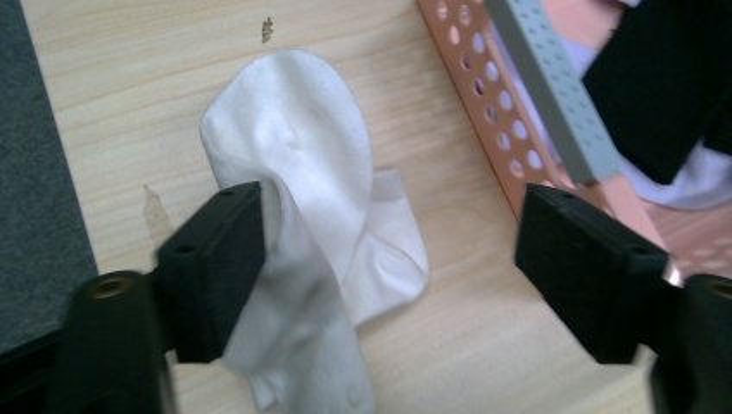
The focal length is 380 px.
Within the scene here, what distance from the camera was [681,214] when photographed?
0.21 m

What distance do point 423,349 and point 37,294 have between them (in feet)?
2.88

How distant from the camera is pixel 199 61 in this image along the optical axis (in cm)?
19.6

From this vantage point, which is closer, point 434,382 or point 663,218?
point 434,382

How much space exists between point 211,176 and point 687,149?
259 mm

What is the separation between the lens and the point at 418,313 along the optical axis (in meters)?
0.19

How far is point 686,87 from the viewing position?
0.703 ft

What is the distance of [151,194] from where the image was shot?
181mm

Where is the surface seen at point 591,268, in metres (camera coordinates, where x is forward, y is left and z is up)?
(0.078, -0.047, -0.013)

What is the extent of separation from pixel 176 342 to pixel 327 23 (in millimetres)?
188

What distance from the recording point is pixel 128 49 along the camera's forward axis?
192 mm

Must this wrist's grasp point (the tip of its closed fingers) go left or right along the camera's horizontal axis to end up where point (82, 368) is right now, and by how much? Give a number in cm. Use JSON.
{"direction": "left", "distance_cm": 4.9}

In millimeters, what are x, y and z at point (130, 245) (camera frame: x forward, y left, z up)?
(176, 111, -18)

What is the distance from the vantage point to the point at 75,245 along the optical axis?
75.3 cm

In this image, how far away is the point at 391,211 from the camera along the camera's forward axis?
19.4 cm

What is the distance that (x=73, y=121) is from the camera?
0.597ft

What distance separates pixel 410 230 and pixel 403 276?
27mm

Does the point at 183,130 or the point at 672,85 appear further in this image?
the point at 672,85

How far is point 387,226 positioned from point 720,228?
0.624 ft

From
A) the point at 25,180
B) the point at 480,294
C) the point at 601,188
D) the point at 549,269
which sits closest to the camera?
the point at 549,269

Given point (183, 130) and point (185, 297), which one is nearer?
point (185, 297)

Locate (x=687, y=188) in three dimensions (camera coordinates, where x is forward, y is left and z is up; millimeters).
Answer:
(211, -183, 11)

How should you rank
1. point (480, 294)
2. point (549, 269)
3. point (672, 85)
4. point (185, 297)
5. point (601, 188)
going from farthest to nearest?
point (672, 85), point (480, 294), point (601, 188), point (549, 269), point (185, 297)

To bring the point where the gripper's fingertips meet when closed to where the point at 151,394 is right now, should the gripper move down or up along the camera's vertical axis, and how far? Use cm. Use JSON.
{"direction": "down", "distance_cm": 2.2}

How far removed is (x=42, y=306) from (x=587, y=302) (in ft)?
3.15

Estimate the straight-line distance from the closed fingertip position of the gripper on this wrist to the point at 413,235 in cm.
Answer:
8.0

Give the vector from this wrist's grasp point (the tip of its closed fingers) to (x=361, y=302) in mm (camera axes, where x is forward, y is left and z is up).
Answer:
(55, 12, -40)
